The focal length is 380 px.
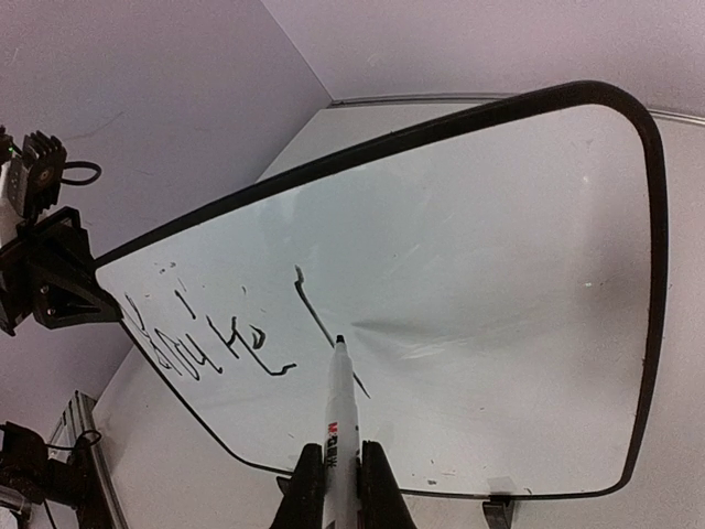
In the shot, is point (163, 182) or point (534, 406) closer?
point (534, 406)

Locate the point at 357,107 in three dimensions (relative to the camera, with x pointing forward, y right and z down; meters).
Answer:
(0.624, 0.023, -0.276)

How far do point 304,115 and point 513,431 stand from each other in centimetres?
68.4

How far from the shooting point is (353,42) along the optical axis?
56.2 centimetres

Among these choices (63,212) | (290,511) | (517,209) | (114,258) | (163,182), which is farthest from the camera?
(163,182)

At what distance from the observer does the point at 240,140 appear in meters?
0.636

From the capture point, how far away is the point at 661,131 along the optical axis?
27.8 cm

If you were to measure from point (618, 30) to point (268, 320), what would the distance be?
0.439 metres

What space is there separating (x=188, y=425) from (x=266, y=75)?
0.591m

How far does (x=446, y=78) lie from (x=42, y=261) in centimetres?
55.4

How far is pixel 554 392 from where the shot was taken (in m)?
0.130

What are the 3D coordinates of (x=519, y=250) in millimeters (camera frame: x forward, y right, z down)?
(106, 53, -5)

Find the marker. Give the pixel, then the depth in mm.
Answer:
(339, 423), 104 mm

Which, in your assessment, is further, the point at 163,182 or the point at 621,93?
the point at 163,182

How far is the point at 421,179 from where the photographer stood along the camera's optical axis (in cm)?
10.6

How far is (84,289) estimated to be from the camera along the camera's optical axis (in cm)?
21.9

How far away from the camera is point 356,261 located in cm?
13.2

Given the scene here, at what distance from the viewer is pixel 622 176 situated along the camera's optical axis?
3.18 inches
